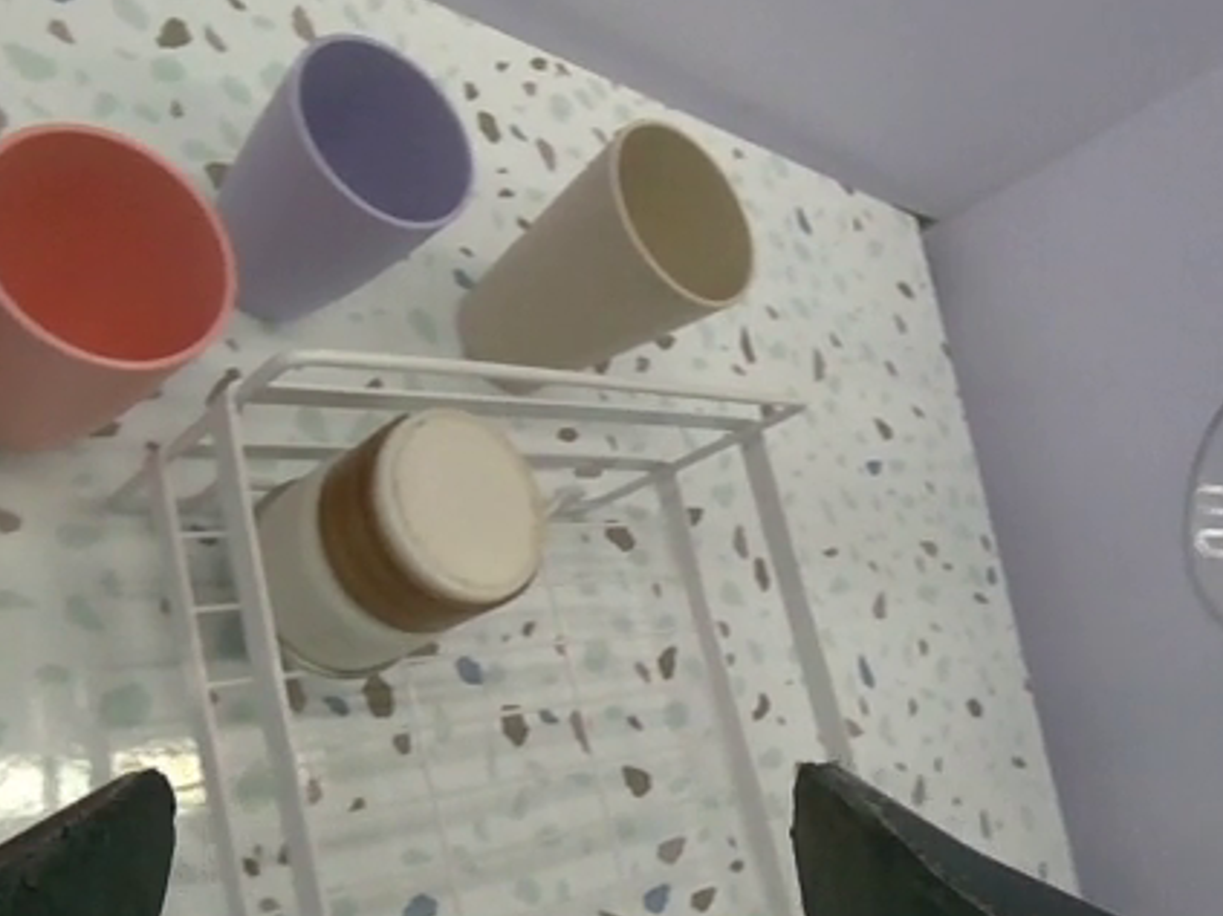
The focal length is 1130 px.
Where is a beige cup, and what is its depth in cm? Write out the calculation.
Position in the image: (628, 273)
Endpoints: (543, 210), (664, 331)
Size in pixels = √((664 - 543)² + (331 - 210)²) = 171 px
Physical size ≈ 7.5 cm
Depth = focal length × physical size / size in pixels = 1130 × 7.5 / 171 = 49.6 cm
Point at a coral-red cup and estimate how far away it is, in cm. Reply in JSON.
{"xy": [88, 264], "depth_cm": 37.4}
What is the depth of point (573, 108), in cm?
66.2
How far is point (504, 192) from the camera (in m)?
0.604
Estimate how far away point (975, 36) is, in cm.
73.4
